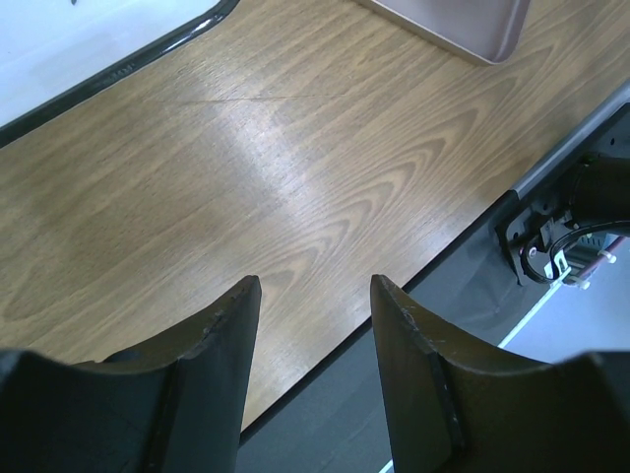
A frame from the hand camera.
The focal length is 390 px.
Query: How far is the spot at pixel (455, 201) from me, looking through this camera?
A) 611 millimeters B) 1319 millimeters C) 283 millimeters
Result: C)
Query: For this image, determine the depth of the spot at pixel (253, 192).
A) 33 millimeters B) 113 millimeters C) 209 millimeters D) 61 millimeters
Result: C)
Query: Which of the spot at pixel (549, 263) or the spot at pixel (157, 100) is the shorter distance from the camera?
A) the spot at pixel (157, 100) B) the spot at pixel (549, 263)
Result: A)
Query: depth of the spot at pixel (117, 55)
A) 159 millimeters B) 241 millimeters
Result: A)
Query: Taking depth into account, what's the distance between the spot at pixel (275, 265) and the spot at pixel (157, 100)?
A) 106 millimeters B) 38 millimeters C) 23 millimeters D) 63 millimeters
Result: A)
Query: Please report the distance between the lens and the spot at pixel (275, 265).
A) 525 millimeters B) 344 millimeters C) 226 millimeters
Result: C)
